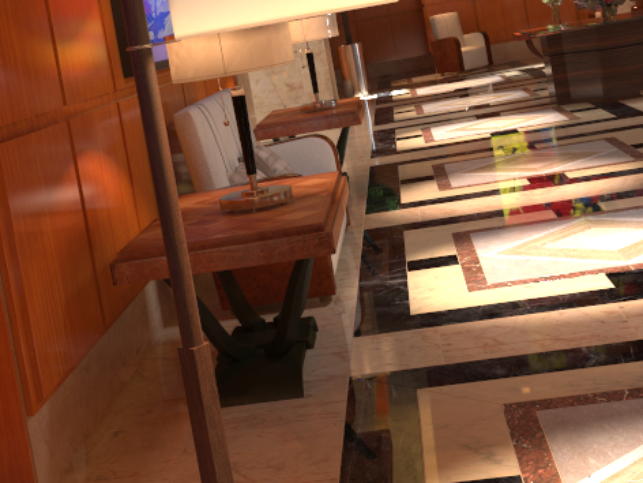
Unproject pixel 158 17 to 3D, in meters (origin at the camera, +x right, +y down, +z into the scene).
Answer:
(-0.80, -1.10, 5.84)

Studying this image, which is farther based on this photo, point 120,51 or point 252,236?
point 120,51

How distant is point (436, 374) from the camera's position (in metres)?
4.18

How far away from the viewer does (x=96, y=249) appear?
4308mm

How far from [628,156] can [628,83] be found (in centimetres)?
357

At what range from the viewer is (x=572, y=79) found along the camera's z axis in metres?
11.8

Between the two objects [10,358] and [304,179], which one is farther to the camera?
[304,179]

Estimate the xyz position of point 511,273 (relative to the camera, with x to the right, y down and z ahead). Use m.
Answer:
(0.82, 0.13, 5.43)

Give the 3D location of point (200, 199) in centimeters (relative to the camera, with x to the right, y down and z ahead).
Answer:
(-48, -16, 484)

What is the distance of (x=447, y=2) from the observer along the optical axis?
19852 millimetres

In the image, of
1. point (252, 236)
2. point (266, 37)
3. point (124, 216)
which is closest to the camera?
point (252, 236)

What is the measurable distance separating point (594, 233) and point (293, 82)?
32.5 feet

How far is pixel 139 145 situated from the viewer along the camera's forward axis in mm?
5248

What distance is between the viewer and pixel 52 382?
3.62 metres

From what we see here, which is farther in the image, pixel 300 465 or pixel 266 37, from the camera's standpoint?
pixel 266 37

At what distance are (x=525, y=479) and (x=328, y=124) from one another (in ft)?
16.3

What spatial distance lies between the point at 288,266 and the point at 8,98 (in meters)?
2.02

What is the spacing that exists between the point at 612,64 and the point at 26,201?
28.8 ft

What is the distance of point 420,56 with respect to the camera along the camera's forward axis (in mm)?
22232

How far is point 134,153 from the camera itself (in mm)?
5120

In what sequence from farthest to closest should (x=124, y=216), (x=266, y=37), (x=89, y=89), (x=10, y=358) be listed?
(x=124, y=216), (x=89, y=89), (x=266, y=37), (x=10, y=358)

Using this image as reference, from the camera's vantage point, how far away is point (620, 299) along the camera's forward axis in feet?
15.6

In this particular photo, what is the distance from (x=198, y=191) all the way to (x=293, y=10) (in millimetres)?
3994
